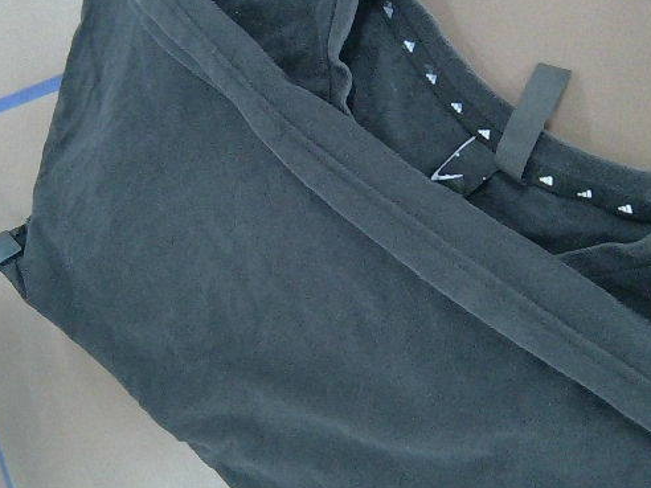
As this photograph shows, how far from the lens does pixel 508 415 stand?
330 millimetres

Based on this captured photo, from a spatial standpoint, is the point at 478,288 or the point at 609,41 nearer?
the point at 609,41

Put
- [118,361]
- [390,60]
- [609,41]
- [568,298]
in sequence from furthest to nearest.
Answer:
1. [118,361]
2. [390,60]
3. [568,298]
4. [609,41]

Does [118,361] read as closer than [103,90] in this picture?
No

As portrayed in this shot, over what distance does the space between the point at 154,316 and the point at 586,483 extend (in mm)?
304

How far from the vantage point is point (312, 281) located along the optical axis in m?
0.376

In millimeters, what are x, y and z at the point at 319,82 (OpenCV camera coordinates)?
(-3, -90, 345)

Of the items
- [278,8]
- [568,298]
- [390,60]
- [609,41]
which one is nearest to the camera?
[609,41]

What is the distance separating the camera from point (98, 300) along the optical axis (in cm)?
47.7

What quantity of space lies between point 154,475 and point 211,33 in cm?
34.9

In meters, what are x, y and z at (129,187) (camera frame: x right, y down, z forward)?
(-0.138, -0.040, 0.432)

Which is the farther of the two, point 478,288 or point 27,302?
point 27,302

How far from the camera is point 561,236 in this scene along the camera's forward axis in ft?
0.986

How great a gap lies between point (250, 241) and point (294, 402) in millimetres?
111

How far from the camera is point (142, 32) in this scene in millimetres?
396

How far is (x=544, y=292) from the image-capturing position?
11.85 inches

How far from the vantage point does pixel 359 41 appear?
1.078ft

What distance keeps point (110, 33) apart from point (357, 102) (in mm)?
187

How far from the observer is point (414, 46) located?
0.314 metres

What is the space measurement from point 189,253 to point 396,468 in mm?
196

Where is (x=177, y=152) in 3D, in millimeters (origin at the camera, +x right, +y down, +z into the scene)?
(-97, -60, 405)

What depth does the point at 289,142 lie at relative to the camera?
0.352 m

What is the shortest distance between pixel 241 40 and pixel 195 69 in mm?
43
